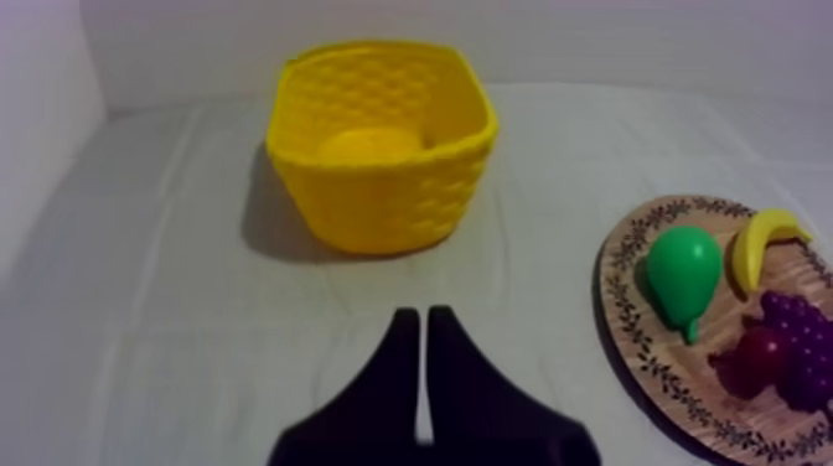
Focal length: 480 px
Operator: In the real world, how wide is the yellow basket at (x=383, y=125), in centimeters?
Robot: 17.5
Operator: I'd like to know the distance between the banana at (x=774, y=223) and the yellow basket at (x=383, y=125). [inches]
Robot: 18.6
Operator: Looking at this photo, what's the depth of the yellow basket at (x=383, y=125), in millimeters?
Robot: 567
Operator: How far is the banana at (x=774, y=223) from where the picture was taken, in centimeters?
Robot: 42.0
